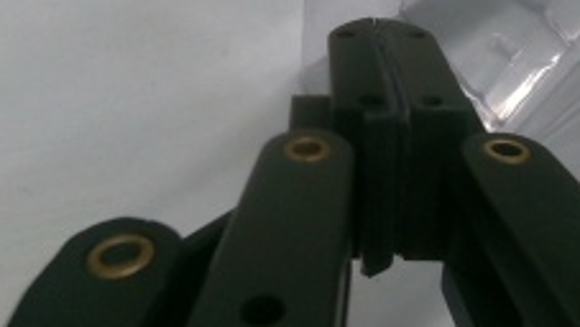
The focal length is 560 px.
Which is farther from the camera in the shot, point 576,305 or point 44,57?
point 44,57

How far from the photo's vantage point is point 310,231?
0.066 m

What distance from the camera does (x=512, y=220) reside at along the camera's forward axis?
65mm

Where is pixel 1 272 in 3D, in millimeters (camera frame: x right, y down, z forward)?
(-69, 26, 141)

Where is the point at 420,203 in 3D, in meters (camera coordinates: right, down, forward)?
(0.021, 0.006, 0.088)

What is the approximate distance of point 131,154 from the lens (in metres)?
0.154

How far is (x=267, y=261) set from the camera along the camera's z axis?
0.061m

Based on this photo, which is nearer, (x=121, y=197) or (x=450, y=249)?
(x=450, y=249)

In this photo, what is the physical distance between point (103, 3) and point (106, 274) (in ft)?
0.427

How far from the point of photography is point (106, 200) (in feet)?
0.487

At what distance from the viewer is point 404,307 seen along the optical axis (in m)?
0.140

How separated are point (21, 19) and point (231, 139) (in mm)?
74

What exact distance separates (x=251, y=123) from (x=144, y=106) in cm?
3.0

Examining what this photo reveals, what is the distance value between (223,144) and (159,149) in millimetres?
17

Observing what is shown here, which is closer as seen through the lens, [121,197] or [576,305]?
[576,305]

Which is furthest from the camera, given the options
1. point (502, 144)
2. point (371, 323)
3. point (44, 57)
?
point (44, 57)

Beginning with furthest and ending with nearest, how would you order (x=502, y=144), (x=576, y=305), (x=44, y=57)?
(x=44, y=57) → (x=502, y=144) → (x=576, y=305)

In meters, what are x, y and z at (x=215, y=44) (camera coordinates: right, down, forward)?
(-0.022, -0.036, 0.168)

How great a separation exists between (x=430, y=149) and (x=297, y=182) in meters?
0.025

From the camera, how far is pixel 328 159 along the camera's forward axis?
0.078 metres

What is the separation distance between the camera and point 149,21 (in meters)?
0.170

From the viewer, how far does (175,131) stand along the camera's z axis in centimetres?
15.6

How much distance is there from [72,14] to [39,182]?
0.054m
